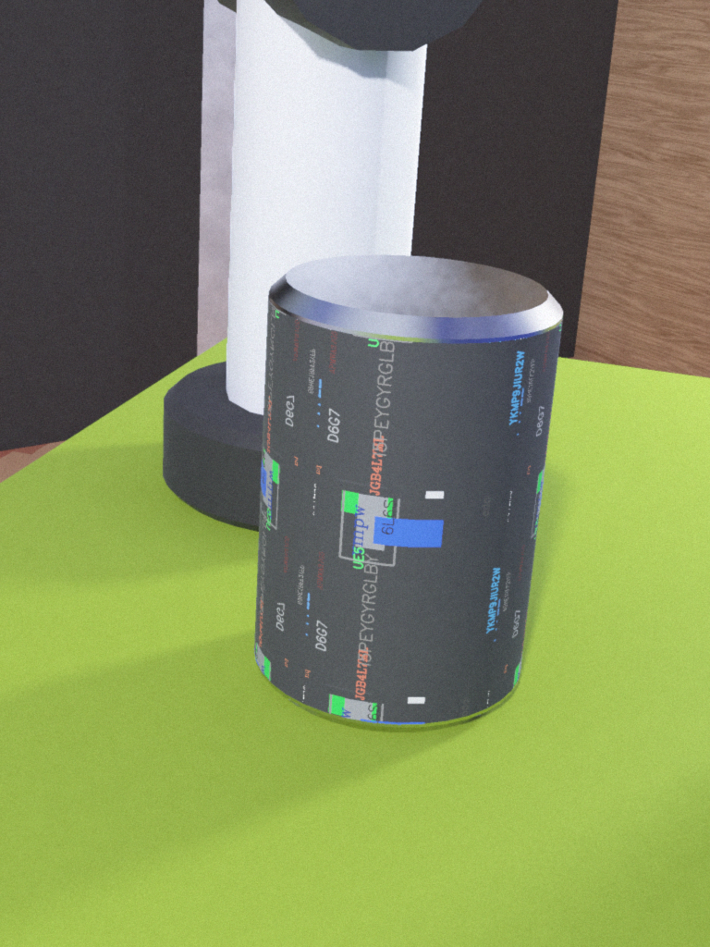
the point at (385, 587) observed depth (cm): 32.6
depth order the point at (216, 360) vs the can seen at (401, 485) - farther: point at (216, 360)
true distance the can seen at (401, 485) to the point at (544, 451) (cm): 4.4
